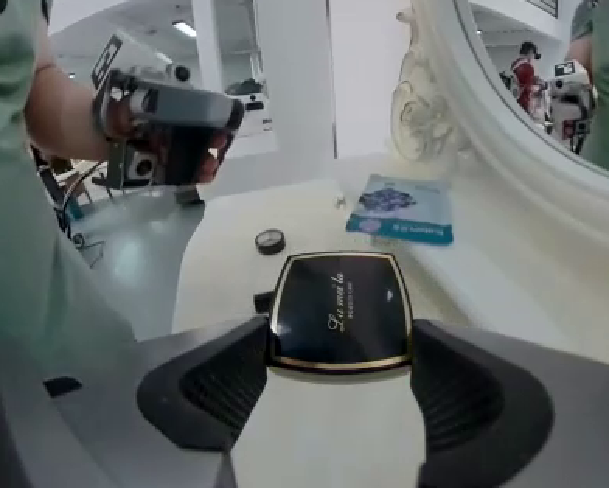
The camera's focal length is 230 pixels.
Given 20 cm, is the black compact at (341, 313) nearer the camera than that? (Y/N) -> Y
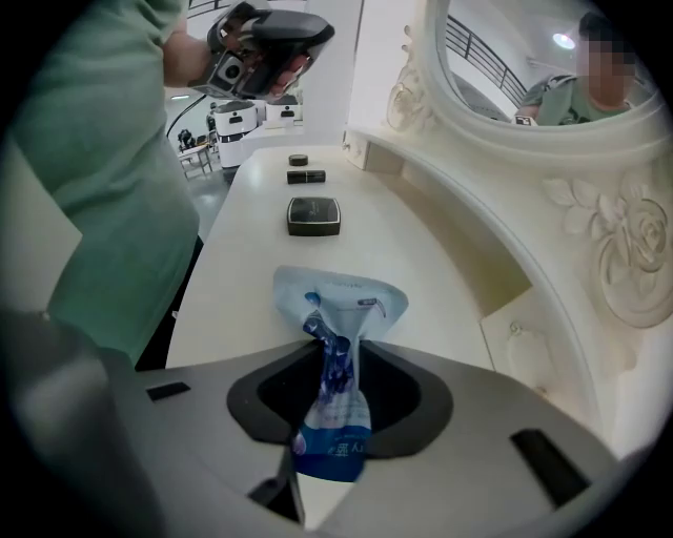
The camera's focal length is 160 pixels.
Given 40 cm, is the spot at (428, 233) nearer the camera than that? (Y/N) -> Y
